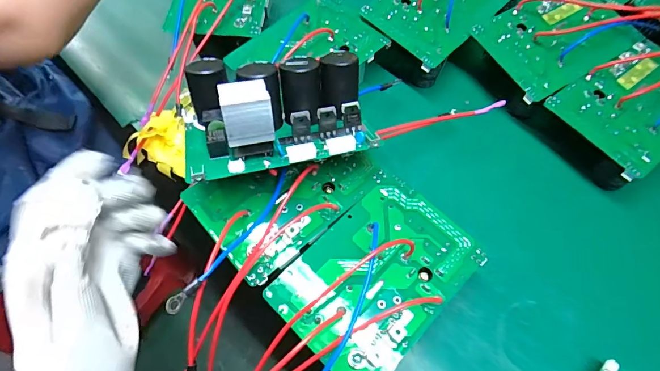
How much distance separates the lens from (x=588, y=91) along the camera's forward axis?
401 millimetres

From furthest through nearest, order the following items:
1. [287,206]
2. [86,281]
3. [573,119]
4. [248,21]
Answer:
1. [248,21]
2. [573,119]
3. [287,206]
4. [86,281]

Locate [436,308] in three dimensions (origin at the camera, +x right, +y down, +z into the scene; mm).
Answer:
(83, 97, 303)

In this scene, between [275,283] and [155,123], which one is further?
[155,123]

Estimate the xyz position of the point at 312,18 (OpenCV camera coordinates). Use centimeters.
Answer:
(-2.1, -19.2, 44.4)

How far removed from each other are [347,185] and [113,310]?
0.665 ft

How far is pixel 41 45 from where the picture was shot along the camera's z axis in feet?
1.113

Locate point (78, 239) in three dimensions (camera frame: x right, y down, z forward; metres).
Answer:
(-0.137, 0.029, 0.210)

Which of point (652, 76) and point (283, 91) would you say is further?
point (652, 76)

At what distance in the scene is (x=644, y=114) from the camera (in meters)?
0.388

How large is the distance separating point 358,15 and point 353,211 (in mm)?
249

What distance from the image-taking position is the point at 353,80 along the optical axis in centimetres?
34.3

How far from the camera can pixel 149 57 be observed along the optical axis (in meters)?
0.510

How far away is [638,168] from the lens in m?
0.357

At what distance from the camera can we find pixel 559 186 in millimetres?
427

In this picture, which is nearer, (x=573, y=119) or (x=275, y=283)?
(x=275, y=283)

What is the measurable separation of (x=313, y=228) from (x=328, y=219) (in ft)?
0.049

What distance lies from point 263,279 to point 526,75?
1.108ft

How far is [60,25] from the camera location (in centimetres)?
34.6

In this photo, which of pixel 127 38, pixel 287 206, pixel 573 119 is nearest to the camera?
pixel 287 206

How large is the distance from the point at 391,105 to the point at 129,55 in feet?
1.117

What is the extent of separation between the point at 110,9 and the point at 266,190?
361 mm

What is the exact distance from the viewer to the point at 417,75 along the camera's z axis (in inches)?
17.83
